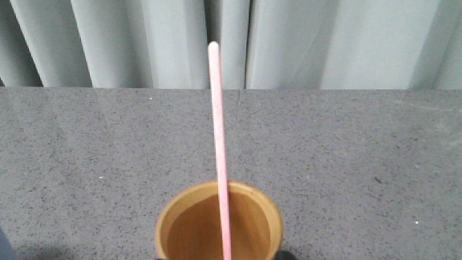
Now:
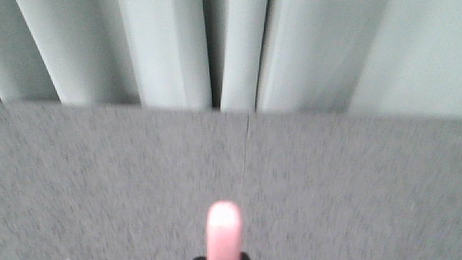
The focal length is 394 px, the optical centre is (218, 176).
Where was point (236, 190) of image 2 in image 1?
[229, 136]
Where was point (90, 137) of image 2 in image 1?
[116, 106]
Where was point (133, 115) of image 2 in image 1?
[149, 92]
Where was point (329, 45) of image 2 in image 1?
[297, 32]
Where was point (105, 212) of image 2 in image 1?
[129, 150]
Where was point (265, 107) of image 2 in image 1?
[252, 84]
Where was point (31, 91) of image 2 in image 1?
[68, 81]
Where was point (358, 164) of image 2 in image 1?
[323, 119]
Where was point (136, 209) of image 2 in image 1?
[153, 149]
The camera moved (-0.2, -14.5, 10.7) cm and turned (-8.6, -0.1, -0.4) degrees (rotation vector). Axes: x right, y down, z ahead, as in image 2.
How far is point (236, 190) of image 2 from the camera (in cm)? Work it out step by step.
In image 1: (229, 136)
Lens distortion: small
Corrected for the turn = (229, 136) rotated by (8.6, 0.1, 0.4) degrees = (230, 75)
Shift in y = 75 - 190 = -115 px
Pixels from centre = 75 - 176 = -101 px
Depth = (focal length · move down - pixels from centre · move ahead) / shift = (394 · (-14.5) - (-101) · 10.7) / (-115) = (-5713 - (-1080.7)) / (-115) = -4632.3 / (-115) = 40.3 cm
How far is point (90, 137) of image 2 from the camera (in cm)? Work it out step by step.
In image 1: (116, 106)
Lens distortion: small
Corrected for the turn = (116, 106) rotated by (8.6, 0.1, 0.4) degrees = (113, 42)
Shift in y = 42 - 137 = -95 px
Pixels from centre = 42 - 176 = -134 px
Depth = (focal length · move down - pixels from centre · move ahead) / shift = (394 · (-14.5) - (-134) · 10.7) / (-95) = (-5713 - (-1433.8)) / (-95) = -4279.2 / (-95) = 45.0 cm
